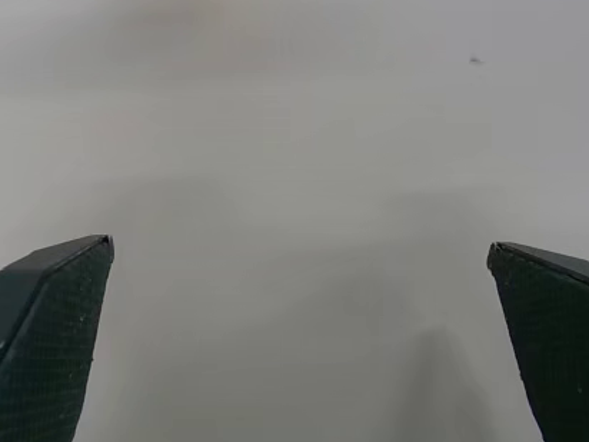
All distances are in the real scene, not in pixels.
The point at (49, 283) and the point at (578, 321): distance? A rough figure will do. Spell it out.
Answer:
Seven centimetres.
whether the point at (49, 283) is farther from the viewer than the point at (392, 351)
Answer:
Nope.
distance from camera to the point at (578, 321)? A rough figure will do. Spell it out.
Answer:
Eight centimetres.
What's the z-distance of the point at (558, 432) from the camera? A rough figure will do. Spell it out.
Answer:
Eight centimetres.
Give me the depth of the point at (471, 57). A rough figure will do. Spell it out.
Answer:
Fifteen centimetres.
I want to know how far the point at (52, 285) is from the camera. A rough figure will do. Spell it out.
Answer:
Seven centimetres.
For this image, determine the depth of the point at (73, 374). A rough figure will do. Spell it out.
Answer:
Eight centimetres.
